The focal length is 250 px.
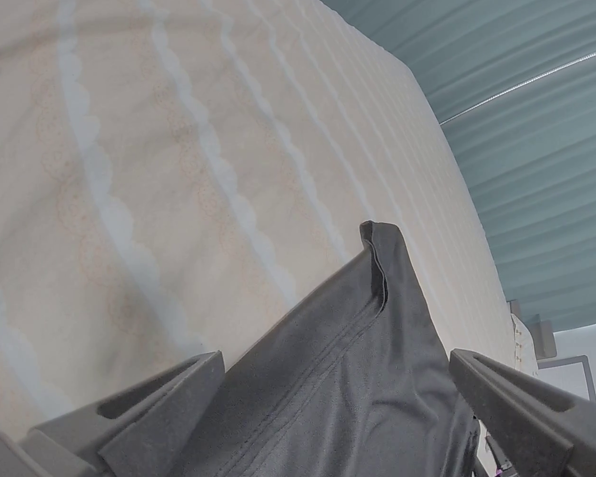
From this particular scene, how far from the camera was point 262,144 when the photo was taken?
20.2 cm

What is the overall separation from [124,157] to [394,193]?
0.33 metres

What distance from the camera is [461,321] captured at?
408 millimetres

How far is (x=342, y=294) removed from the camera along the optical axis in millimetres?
206

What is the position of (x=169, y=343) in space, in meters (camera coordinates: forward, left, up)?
(0.119, 0.069, -0.054)

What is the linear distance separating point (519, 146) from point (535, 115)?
0.656 feet

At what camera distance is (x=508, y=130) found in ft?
3.21

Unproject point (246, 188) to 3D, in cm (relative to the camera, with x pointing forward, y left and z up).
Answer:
(18.0, 3.8, 3.6)

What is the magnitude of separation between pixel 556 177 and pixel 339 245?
5.110 ft

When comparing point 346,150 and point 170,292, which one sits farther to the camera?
point 346,150

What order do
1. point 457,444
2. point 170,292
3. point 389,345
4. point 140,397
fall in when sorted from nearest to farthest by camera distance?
point 140,397
point 170,292
point 389,345
point 457,444

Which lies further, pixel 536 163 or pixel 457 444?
pixel 536 163

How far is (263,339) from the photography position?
15.3 cm

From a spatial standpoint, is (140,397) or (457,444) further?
(457,444)

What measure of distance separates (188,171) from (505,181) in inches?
62.68

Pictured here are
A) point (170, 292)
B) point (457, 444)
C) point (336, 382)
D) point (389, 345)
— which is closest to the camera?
point (170, 292)

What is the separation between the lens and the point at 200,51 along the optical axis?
18.1 centimetres

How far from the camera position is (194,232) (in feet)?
0.48

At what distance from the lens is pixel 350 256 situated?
0.770 feet

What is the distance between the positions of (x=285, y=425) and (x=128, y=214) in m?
0.16

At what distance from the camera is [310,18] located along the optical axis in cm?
36.4

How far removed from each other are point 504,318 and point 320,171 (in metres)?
1.19

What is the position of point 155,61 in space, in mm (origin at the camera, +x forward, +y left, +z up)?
(151, 112, 131)
